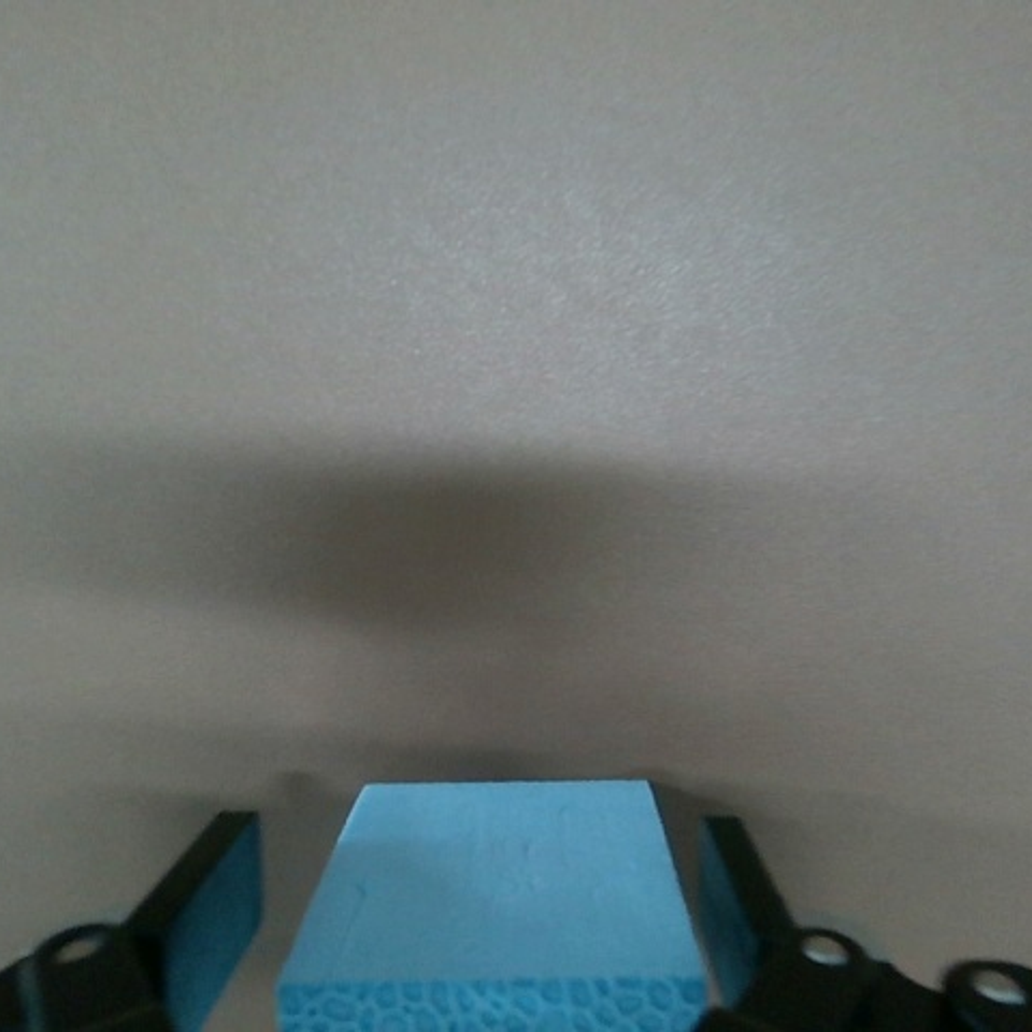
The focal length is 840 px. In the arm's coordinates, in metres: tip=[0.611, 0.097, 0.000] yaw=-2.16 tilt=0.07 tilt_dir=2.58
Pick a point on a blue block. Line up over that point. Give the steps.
Blue block: at (495, 899)
Going straight down, the gripper lands at: (481, 840)
Error right in the image ≈ 0.004 m
Error up in the image ≈ 0.006 m (as if seen from straight overhead; perspective puts the point's pixel below the landing spot)
Image right, in the arm's axes = (cos(yaw), sin(yaw)) = (cos(-2.16), sin(-2.16)) = (-0.556, -0.831)
Image up, in the arm's axes = (-sin(yaw), cos(yaw)) = (0.831, -0.556)
Move = error right * image right + error up * image up = 0.004 * (-0.556, -0.831) + 0.006 * (0.831, -0.556) = (0.003, -0.007) m
Target = tip + move = (0.611, 0.097) + (0.003, -0.007) = (0.614, 0.090) m
Distance to move = sqrt(0.003^2 + (-0.007)^2) = 0.008 m
Lined up before the move (within 0.02 m)? 0.008 < 0.02, so yes
